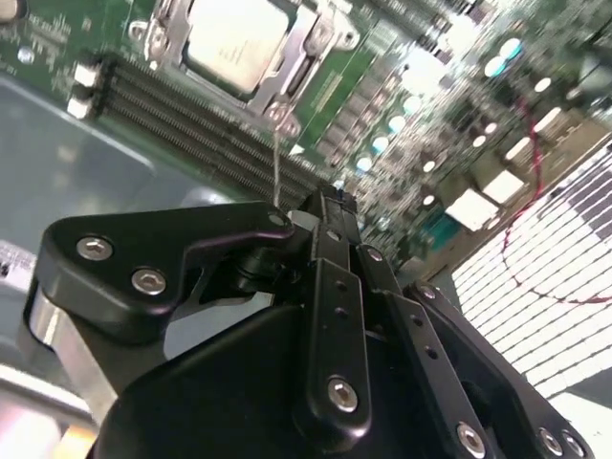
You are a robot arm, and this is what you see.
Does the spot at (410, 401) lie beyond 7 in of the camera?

No

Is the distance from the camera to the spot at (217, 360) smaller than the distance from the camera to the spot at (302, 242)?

Yes

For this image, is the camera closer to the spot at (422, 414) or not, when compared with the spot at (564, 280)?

Yes

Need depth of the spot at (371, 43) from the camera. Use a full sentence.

The spot at (371, 43) appears at a camera distance of 7 in.

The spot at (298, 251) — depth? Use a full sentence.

Measured from the camera, the spot at (298, 251) is 4 in away.

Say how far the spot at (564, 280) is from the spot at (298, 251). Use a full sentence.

A string stretched from the spot at (564, 280) to the spot at (298, 251) would measure 4 in.

